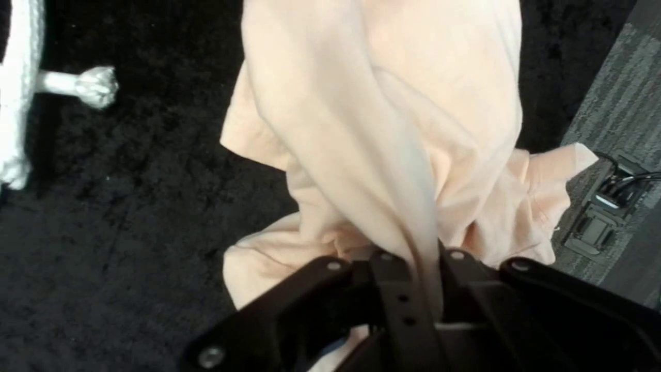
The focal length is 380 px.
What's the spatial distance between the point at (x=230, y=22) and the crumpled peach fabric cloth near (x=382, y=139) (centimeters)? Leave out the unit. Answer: 12.7
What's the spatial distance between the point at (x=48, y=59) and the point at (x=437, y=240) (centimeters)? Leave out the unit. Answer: 22.0
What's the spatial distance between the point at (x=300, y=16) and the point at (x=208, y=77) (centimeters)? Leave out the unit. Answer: 9.9
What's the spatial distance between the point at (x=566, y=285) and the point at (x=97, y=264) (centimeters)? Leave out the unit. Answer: 24.5
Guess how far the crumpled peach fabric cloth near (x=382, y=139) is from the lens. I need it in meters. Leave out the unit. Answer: 0.131
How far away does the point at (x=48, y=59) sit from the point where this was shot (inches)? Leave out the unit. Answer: 8.0
